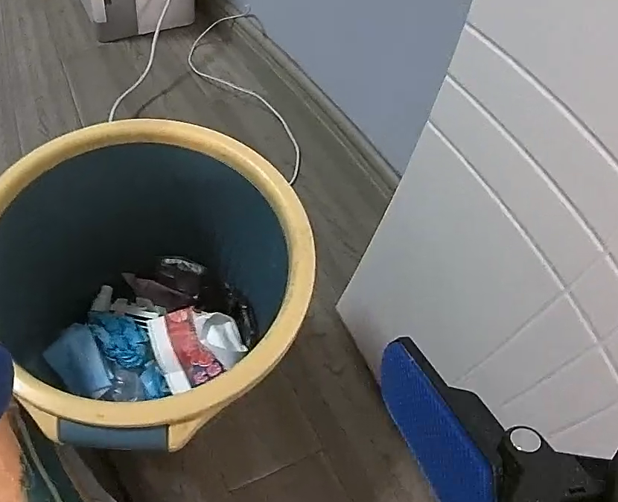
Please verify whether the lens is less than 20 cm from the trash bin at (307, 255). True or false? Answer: False.
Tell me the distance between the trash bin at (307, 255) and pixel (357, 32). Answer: Around 44.0 cm, point to point.
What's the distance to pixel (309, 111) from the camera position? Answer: Pixel (309, 111) sits about 78.2 cm away.
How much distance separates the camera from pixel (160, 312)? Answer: Pixel (160, 312) sits about 43.7 cm away.
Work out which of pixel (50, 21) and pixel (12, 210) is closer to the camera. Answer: Pixel (12, 210) is in front.
